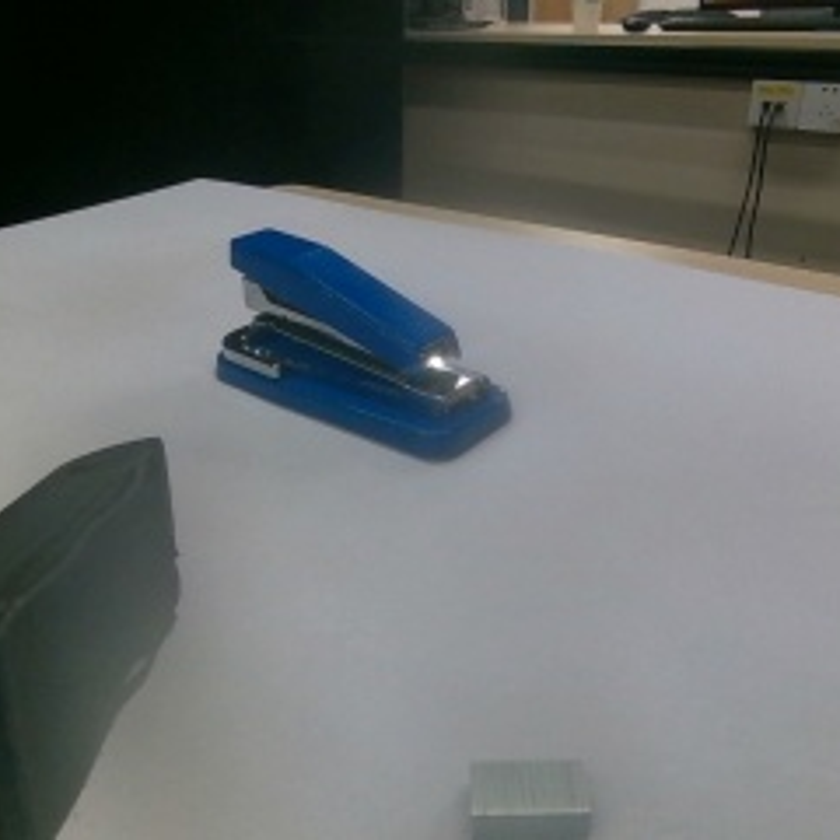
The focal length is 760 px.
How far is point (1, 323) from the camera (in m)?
0.409
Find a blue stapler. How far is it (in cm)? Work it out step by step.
Pixel: (344, 355)
Opposite edges: (333, 422), (387, 288)
Apparent size = √((387 - 333)² + (422 - 288)²) = 144 px
Real size ≈ 5.6 cm
Distance from the camera = focal length × real size / apparent size = 760 × 5.6 / 144 = 29.6 cm
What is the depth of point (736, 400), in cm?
30.8
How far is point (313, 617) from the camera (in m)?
0.209
